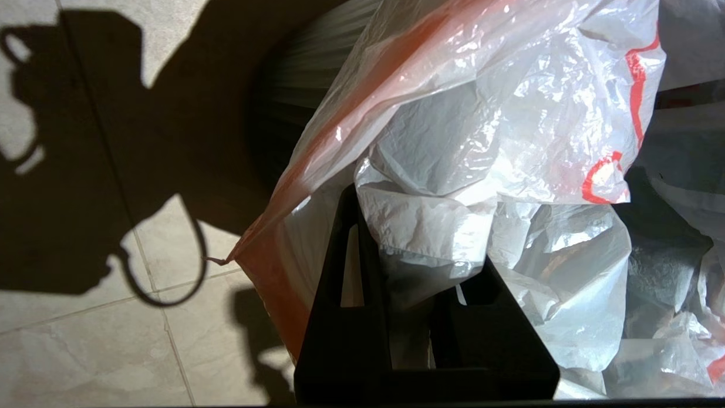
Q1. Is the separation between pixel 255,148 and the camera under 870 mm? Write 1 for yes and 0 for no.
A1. 1

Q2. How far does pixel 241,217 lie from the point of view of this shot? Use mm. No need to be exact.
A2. 387

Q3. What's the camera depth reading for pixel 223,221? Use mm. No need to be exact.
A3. 380

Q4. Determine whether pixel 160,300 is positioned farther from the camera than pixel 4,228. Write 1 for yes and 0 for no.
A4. 1

